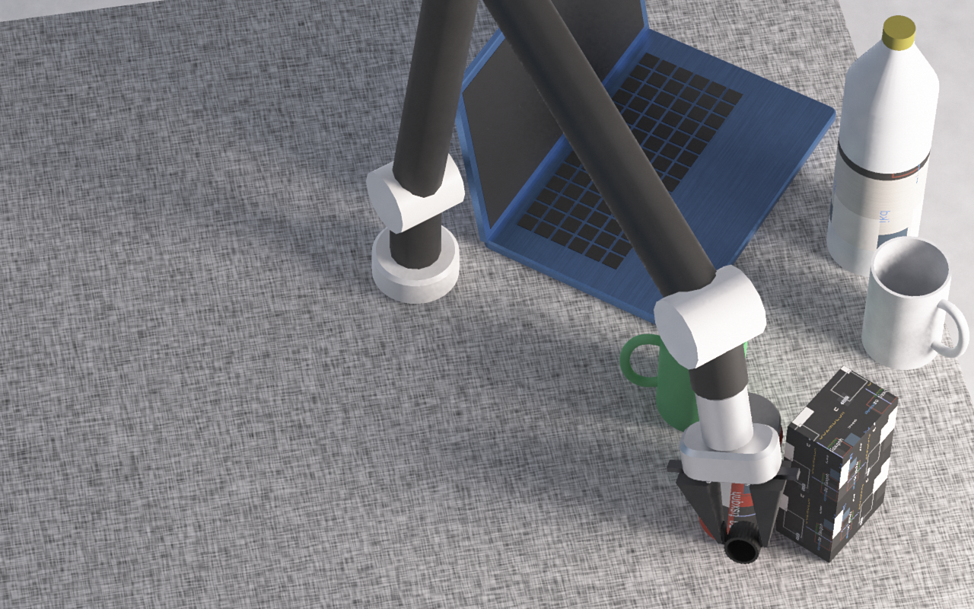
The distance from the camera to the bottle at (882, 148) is 3.9m.
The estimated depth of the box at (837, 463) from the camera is 3.8m.
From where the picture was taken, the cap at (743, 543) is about 3.7m away.
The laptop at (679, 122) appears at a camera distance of 4.2m.
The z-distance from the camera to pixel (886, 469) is 3.9m.
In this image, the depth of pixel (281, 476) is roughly 3.9m.
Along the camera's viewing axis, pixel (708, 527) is 3.7m out.
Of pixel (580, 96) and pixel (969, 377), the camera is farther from pixel (969, 377).
